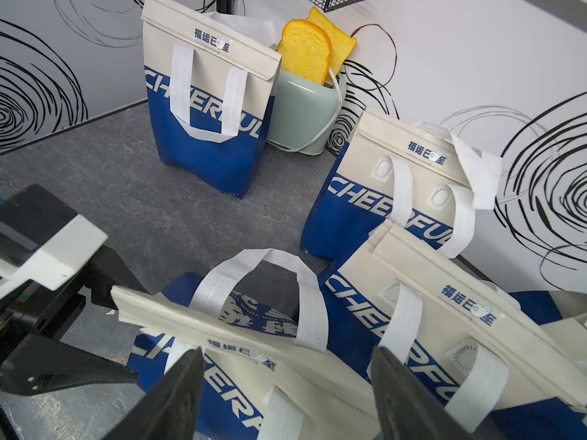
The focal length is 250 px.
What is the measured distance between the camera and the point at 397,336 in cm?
22.5

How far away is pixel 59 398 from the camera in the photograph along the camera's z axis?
30.6 cm

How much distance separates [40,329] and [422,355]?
0.335 metres

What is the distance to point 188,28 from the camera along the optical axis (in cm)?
33.4

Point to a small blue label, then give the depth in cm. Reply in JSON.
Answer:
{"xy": [212, 39], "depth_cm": 34.0}

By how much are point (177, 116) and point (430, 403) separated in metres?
0.378

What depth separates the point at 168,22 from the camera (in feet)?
1.082

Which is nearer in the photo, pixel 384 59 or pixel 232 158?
pixel 232 158

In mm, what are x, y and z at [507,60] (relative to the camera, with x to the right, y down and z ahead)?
(346, -240, 404)

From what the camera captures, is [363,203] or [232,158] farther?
[232,158]

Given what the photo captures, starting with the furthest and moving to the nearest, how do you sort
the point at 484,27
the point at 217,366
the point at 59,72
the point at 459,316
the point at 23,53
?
the point at 59,72, the point at 23,53, the point at 484,27, the point at 459,316, the point at 217,366

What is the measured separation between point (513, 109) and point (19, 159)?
890mm

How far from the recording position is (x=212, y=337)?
0.166 meters

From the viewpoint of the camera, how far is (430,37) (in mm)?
450

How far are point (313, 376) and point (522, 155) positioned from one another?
0.542 metres

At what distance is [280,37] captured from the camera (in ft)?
2.031

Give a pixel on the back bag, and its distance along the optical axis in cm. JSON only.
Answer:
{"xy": [363, 207], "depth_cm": 37.3}

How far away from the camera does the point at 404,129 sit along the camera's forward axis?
1.039ft

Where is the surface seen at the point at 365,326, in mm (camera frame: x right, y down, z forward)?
(84, 116, 292)
